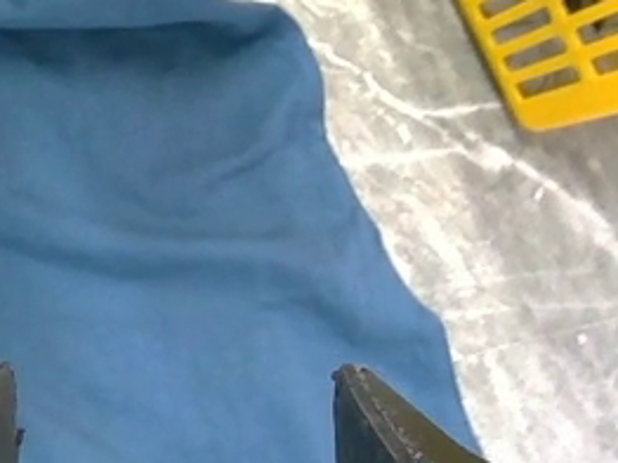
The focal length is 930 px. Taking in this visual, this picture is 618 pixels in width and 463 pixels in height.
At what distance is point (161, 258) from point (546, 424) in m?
0.214

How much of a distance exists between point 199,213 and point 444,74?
0.158 metres

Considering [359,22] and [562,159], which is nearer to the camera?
[359,22]

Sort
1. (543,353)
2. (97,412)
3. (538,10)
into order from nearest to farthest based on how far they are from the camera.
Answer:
(97,412), (538,10), (543,353)

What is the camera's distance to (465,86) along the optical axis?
1.578 feet

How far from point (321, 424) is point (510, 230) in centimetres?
14.8

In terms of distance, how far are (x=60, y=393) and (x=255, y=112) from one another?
0.493 feet

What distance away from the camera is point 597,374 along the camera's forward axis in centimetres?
48.7

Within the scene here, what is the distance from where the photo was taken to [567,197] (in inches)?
19.70

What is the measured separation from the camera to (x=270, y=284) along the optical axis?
1.304 feet

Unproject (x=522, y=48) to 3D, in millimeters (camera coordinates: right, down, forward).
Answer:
(99, -85, 452)

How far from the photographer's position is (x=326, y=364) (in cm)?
40.6

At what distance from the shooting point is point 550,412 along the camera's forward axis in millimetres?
468

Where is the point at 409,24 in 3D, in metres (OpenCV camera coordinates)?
(0.048, -0.101, 0.471)

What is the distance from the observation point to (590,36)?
0.420 meters

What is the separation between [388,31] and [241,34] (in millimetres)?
85

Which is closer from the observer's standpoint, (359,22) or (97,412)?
(97,412)

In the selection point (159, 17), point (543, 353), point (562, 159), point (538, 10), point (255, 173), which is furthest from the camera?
point (562, 159)

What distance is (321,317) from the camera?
40.8cm

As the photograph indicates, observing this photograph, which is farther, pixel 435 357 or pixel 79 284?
pixel 435 357

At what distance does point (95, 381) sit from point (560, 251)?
0.255 m

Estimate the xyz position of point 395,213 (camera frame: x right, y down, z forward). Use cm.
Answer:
(4.0, -0.8, 44.5)

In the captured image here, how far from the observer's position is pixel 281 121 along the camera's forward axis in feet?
1.364
